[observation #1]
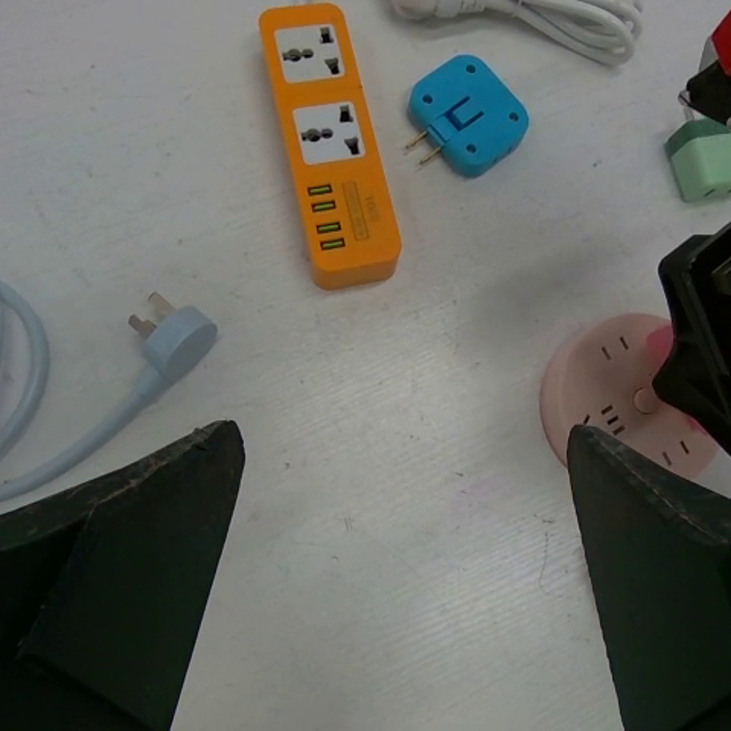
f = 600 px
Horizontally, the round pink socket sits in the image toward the right.
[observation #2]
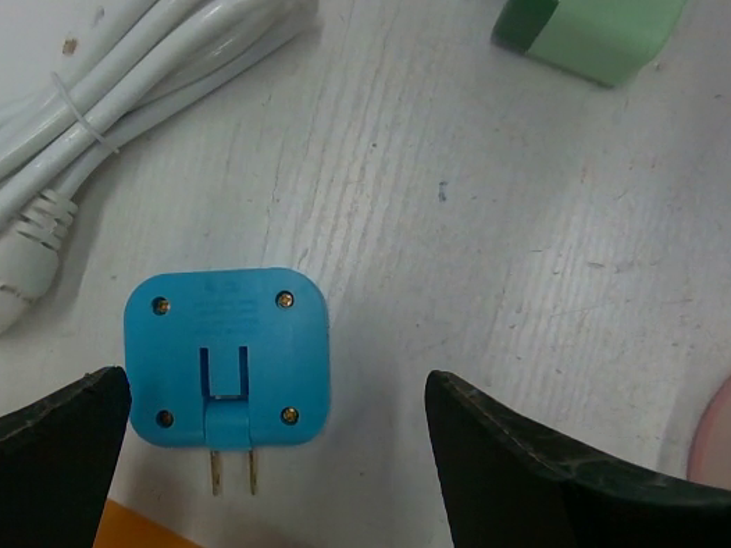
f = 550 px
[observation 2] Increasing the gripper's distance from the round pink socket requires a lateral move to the left.
